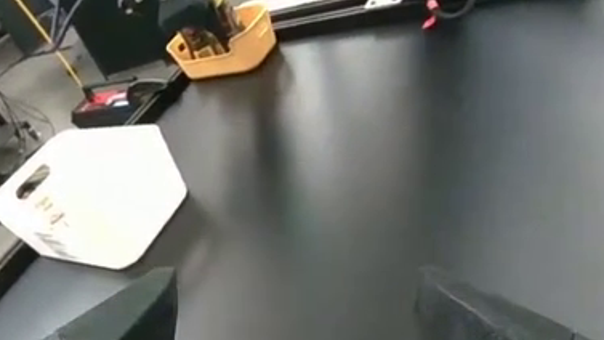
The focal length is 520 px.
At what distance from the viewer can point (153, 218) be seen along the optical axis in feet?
1.709

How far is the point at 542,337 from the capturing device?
0.076m

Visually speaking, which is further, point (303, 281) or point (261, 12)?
point (261, 12)

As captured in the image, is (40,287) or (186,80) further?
(186,80)

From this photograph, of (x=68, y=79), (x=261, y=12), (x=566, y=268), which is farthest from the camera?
(x=68, y=79)

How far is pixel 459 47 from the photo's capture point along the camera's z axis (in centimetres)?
59.2

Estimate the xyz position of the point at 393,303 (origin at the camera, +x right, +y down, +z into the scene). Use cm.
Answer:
(6.2, 9.3, 36.3)

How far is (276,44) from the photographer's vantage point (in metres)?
0.793

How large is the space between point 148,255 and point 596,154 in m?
0.397

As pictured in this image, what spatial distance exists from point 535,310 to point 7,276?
1.755 feet

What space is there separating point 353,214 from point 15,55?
215.71 inches

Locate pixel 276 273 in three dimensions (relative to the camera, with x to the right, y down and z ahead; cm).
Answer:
(-2.2, 8.6, 42.6)

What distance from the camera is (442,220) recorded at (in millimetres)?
408

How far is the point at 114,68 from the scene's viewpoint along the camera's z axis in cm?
341.0

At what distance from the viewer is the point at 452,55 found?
0.584 m

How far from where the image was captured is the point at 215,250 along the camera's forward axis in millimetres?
476

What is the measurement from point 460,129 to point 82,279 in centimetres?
39.9

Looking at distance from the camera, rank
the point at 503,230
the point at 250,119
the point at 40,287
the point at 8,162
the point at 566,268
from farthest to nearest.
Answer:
1. the point at 8,162
2. the point at 250,119
3. the point at 40,287
4. the point at 503,230
5. the point at 566,268

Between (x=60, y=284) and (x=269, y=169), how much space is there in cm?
25.5

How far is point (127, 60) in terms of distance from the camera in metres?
3.326

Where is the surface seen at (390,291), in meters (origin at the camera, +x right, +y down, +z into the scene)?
(0.062, 0.086, 0.373)

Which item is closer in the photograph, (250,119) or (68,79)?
(250,119)

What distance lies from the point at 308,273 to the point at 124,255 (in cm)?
19.6
